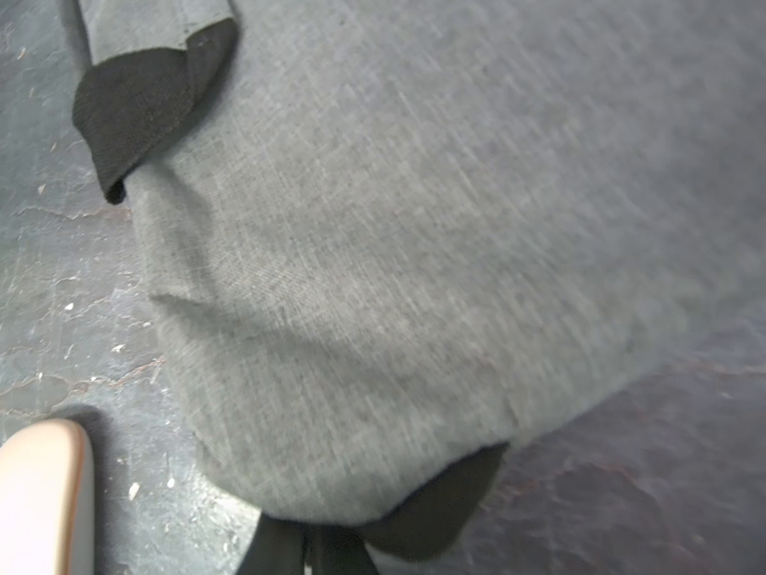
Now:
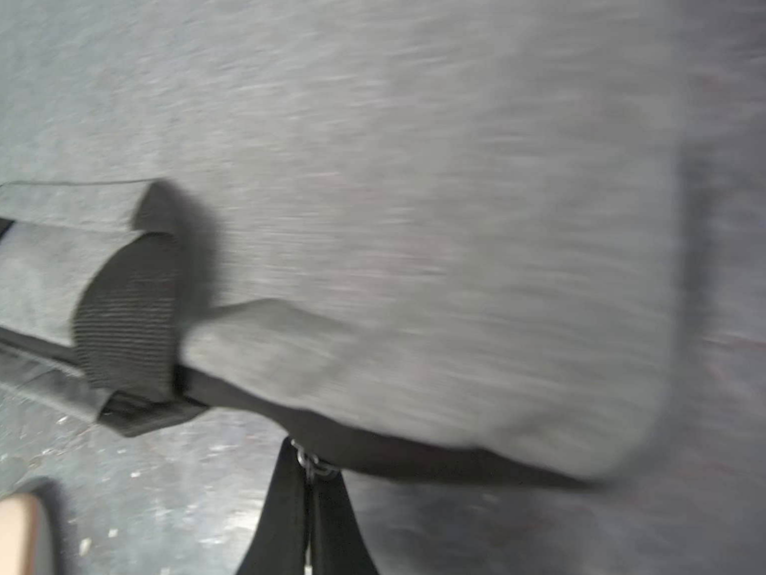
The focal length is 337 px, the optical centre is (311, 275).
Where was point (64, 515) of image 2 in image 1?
[112, 452]
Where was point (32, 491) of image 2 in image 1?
[74, 418]
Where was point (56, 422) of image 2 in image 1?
[110, 349]
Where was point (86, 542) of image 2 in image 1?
[137, 486]
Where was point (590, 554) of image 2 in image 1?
out of view
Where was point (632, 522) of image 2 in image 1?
out of view
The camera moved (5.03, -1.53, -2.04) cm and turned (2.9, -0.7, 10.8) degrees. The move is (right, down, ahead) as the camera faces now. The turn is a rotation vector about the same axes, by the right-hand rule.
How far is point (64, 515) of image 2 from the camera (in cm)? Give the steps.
In image 1: (112, 452)
Lens distortion: small, but non-square pixels can throw off triangulation
Depth by eye: about 16.1 cm
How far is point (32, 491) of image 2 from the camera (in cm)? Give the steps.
In image 1: (74, 418)
Lens distortion: small, but non-square pixels can throw off triangulation
Depth by eye: about 17.4 cm
